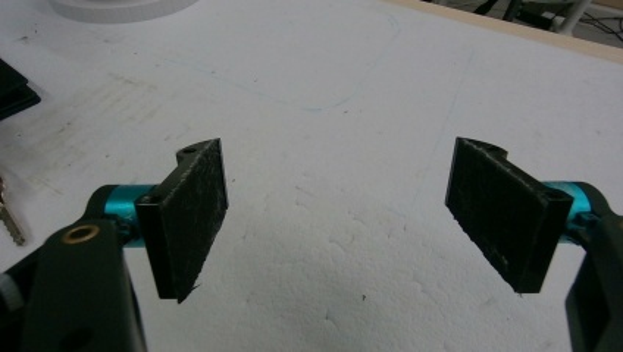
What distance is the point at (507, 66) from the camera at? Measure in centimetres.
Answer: 27.5 cm.
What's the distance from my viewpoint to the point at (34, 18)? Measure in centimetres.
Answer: 31.4 cm.
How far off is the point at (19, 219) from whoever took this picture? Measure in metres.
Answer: 0.175 m.
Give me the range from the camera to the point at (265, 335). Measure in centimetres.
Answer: 14.1 cm.
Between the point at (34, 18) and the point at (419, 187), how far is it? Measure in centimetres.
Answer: 39.5 cm.
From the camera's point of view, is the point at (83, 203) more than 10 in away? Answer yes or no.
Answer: No.
